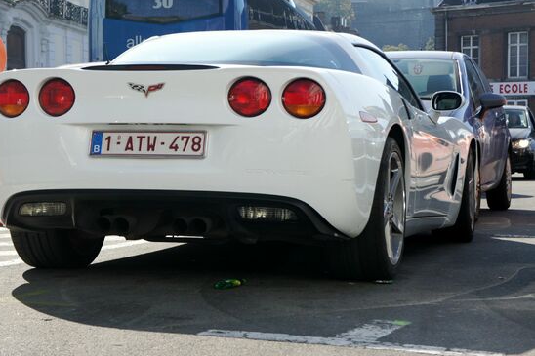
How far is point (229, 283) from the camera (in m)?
5.922
